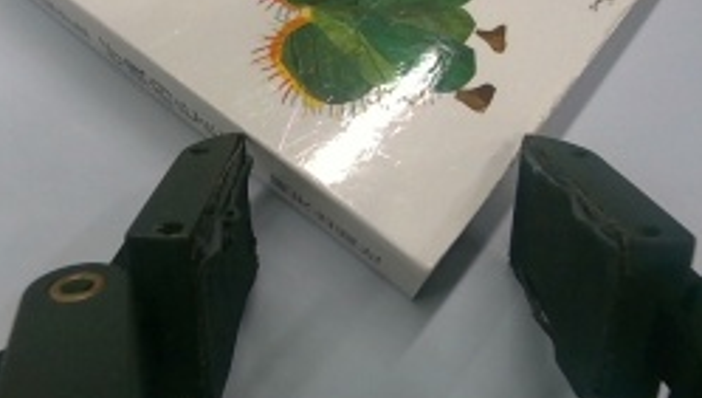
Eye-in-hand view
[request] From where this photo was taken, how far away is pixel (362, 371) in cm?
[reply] About 10.4 cm
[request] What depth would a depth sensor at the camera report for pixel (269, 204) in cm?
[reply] About 11.2 cm
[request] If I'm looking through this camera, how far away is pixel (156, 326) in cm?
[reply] About 7.1 cm
